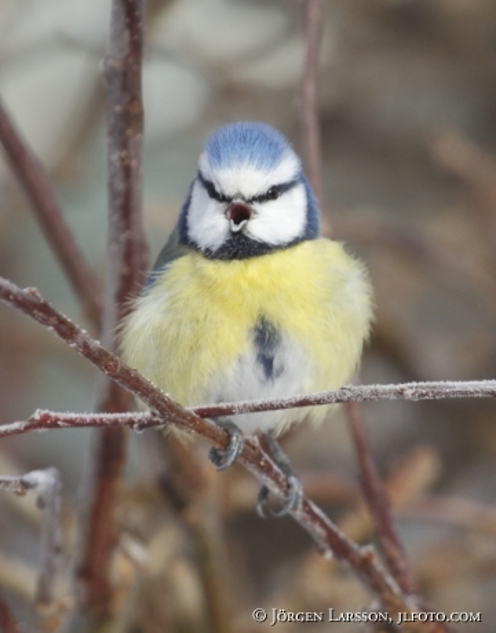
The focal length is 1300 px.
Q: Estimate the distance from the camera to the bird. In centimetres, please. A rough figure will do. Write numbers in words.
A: Twenty-five centimetres.
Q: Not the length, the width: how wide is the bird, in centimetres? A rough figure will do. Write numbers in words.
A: Five centimetres.
